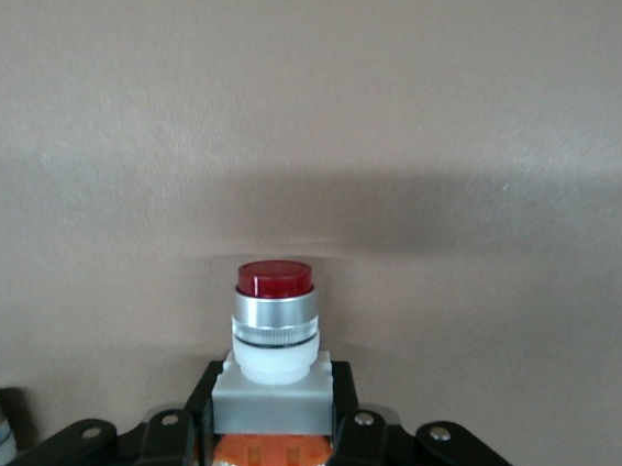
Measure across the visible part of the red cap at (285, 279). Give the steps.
True size ~ 2.3 cm
Opposite edges: (239, 279), (311, 279)
Size in the image = 311 - 239 = 72 px
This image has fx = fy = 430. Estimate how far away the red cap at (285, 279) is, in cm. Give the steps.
Depth = focal length * true size / size in the image = 430 * 2.3 / 72 = 13.7 cm
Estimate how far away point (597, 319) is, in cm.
16.7
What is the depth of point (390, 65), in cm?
15.3
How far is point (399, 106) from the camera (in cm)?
15.5
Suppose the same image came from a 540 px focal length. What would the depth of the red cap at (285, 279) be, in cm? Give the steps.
Depth = focal length * true size / size in the image = 540 * 2.3 / 72 = 17.2 cm
